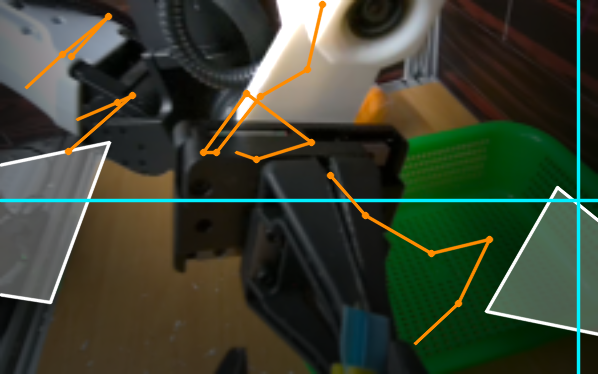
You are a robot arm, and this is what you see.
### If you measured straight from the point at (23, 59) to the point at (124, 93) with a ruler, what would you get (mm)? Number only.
68

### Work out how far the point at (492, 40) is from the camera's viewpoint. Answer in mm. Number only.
583

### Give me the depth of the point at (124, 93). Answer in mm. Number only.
221

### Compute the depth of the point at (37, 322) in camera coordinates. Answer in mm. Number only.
504

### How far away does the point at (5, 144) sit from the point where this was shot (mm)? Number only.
772

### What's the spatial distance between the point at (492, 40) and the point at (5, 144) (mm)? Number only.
944

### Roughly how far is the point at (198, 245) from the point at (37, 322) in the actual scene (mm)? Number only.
476

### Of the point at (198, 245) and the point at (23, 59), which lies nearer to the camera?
point at (198, 245)

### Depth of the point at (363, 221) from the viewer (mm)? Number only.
127

